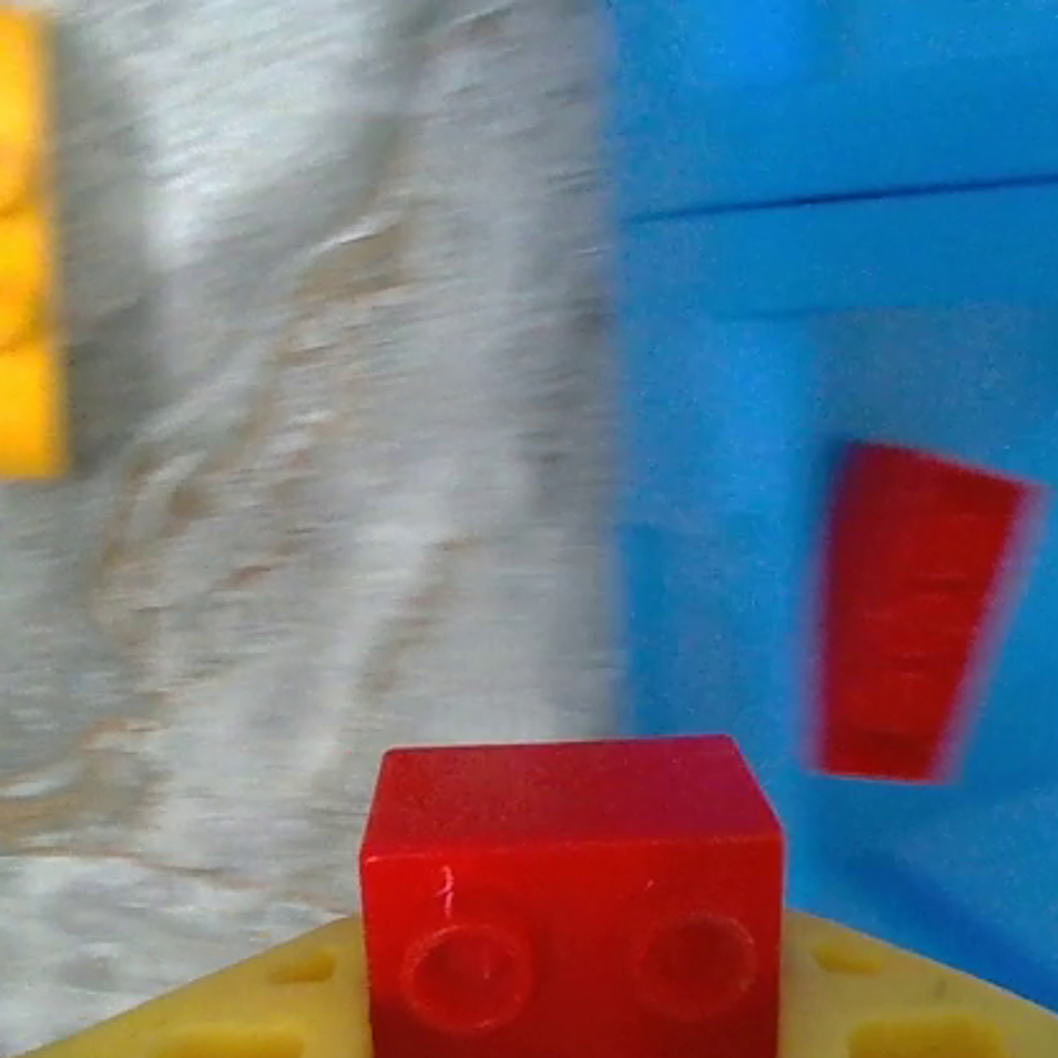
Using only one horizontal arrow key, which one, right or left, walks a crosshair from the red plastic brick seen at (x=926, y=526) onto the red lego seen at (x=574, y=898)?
left
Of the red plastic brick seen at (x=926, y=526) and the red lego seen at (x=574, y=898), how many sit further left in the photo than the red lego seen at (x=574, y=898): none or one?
none
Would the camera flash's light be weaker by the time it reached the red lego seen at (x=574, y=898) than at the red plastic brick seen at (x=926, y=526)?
no
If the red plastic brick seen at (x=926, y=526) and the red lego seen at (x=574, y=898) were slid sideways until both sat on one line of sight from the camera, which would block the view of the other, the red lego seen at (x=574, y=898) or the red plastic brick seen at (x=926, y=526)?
the red lego
